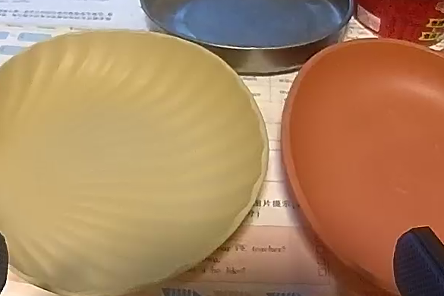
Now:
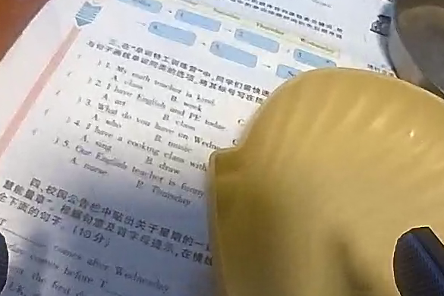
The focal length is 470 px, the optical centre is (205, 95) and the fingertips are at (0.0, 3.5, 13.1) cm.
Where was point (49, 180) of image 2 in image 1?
out of view
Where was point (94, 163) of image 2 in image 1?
out of view
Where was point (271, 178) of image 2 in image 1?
[3, 118]
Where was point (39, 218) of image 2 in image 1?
out of view
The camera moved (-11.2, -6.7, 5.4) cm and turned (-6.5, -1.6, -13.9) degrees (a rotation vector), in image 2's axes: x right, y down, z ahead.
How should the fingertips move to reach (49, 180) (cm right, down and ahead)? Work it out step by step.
Match in image 1: out of view, so can't triangulate
Depth by eye ≈ 16.2 cm
Right of the camera ≈ -5.7 cm
Down from the camera ≈ 3.1 cm
From the fingertips = (right, down, depth) - fingertips = (-5.7, 3.1, 16.2) - (0.0, 3.5, 13.1) = (-5.7, -0.4, 3.1) cm
Between the fingers? no
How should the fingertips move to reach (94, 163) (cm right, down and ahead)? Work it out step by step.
Match in image 1: out of view, so can't triangulate
Depth by eye ≈ 17.0 cm
Right of the camera = (x - centre x) × depth / focal length = (94 - 205) × 17.0 / 470 = -4.0 cm
Down from the camera = (y - centre y) × depth / focal length = (163 - 95) × 17.0 / 470 = 2.5 cm
From the fingertips = (right, down, depth) - fingertips = (-4.0, 2.5, 17.0) - (0.0, 3.5, 13.1) = (-4.0, -1.0, 3.9) cm
Between the fingers? no
